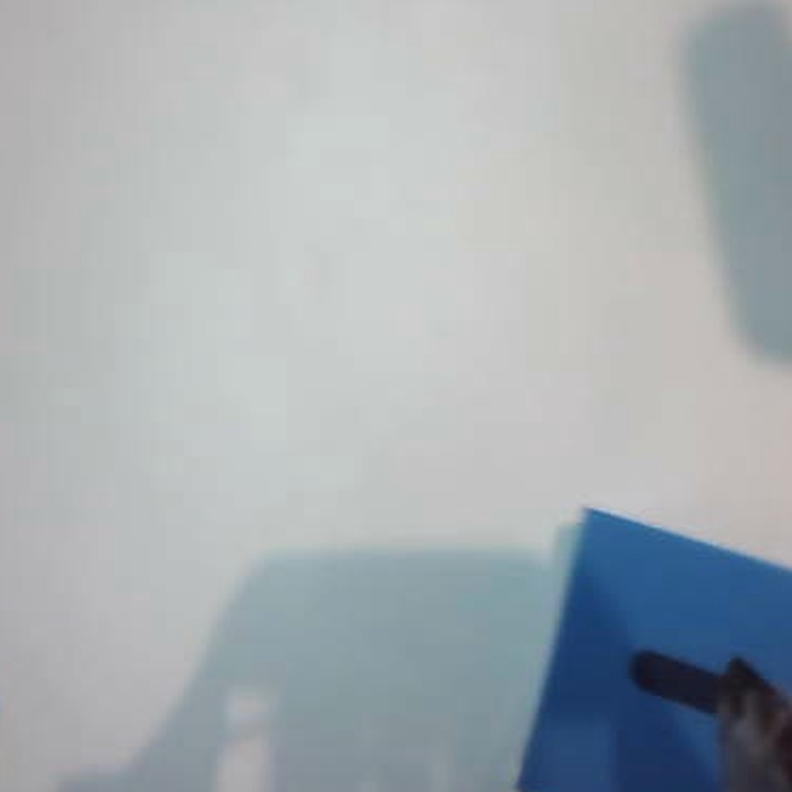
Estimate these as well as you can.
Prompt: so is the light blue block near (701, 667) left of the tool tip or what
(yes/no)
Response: No.

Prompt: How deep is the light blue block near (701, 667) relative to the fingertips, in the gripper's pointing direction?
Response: 5.0 cm.

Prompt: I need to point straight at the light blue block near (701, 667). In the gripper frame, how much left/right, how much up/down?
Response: Right by 5.3 cm; down by 5.4 cm.

